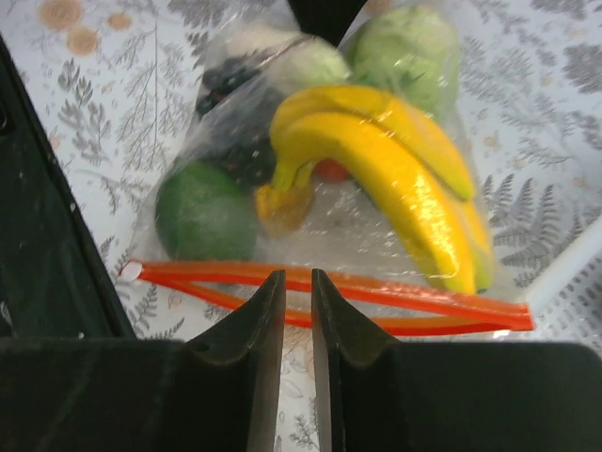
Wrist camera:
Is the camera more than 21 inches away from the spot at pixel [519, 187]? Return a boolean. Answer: False
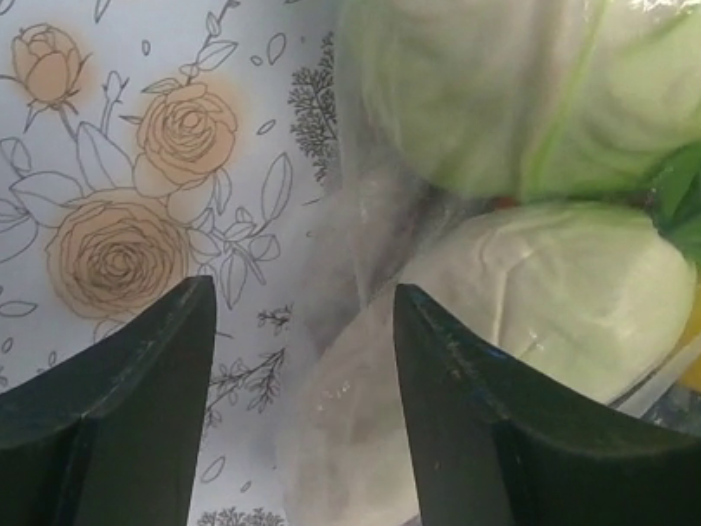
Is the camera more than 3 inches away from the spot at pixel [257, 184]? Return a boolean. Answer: True
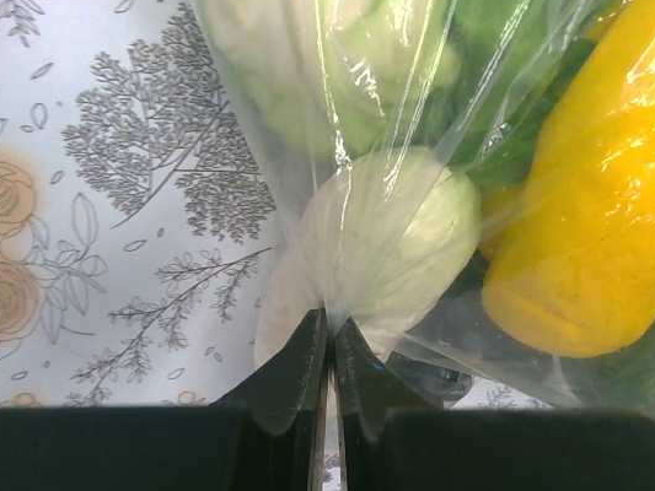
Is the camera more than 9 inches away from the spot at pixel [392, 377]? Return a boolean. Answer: False
